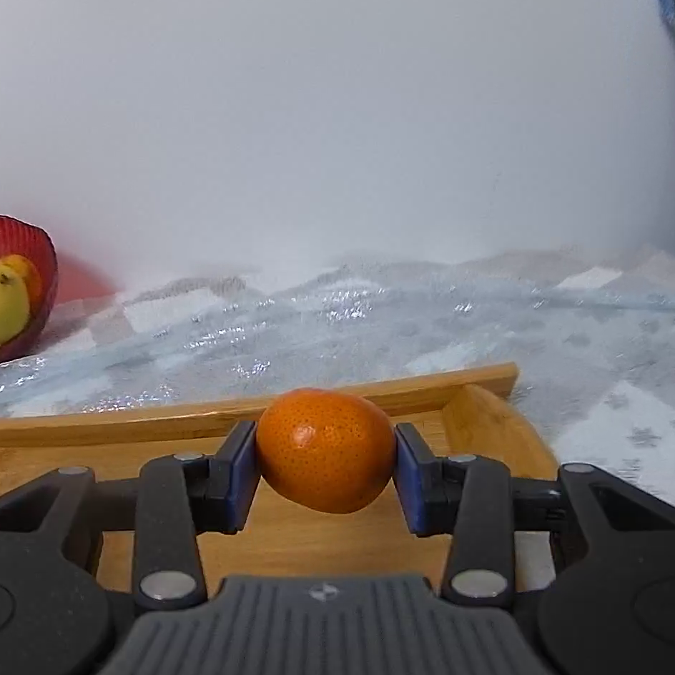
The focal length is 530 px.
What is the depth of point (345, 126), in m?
0.530
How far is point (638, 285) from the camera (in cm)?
41.2
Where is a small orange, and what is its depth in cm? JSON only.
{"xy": [324, 450], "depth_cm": 11.9}
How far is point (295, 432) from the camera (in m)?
0.122
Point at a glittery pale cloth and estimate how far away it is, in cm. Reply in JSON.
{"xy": [653, 390], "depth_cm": 27.6}
